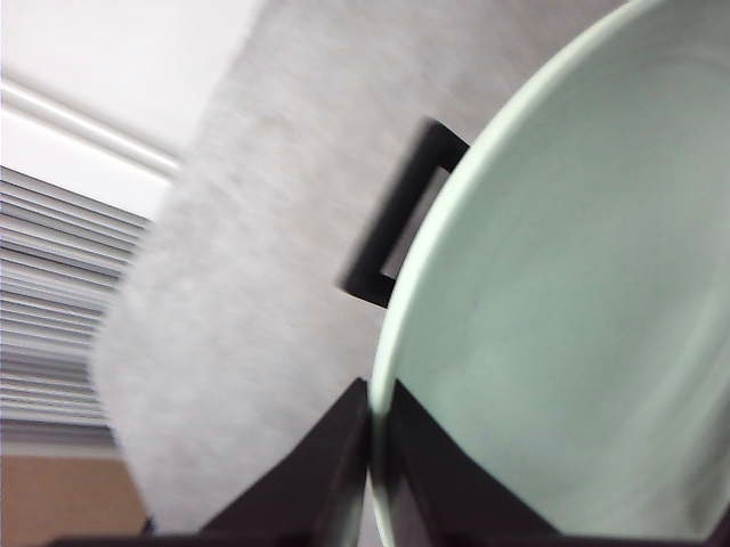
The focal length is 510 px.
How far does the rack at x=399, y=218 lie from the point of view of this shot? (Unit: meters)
0.304m
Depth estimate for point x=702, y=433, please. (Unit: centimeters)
20.5cm
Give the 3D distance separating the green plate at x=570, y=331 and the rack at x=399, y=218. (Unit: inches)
6.1in
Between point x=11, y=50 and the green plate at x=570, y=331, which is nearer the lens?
the green plate at x=570, y=331
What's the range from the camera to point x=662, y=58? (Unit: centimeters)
12.5cm
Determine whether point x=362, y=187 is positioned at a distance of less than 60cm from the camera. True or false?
true
